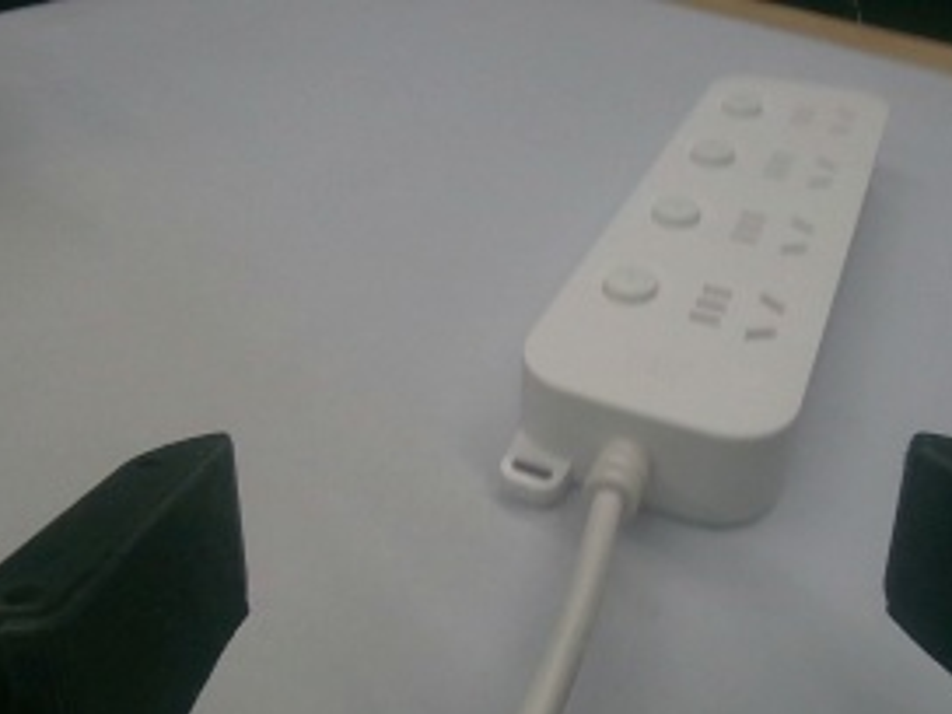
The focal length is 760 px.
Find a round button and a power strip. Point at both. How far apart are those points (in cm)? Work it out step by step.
Round button: pixel (628, 285), depth: about 20.1 cm
Power strip: pixel (670, 351), depth: about 18.4 cm
Difference across the image: about 2.0 cm
Depth difference = 20.1 - 18.4 = 1.7 cm
Straight-line distance = sqrt(difference across the image^2 + depth difference^2) = sqrt(2.0^2 + 1.7^2) = 2.6 cm
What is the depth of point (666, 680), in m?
0.157
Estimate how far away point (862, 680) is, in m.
0.156
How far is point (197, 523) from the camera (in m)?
0.080
